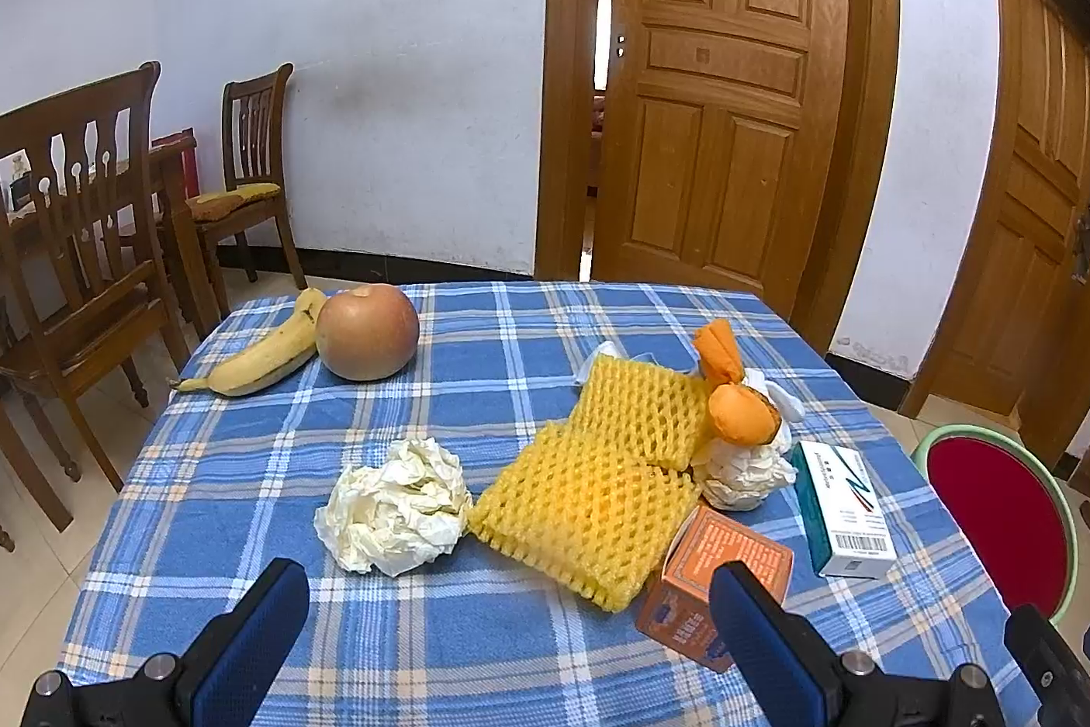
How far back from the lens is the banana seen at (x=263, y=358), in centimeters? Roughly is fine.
30 centimeters
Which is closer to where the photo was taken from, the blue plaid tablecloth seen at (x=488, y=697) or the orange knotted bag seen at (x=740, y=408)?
the blue plaid tablecloth
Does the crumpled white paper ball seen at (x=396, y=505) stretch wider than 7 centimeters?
no
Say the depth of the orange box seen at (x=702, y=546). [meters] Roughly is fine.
0.17 meters
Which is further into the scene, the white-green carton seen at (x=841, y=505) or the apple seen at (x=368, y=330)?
the apple
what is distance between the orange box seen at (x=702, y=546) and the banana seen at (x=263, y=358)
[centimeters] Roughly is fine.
29 centimeters
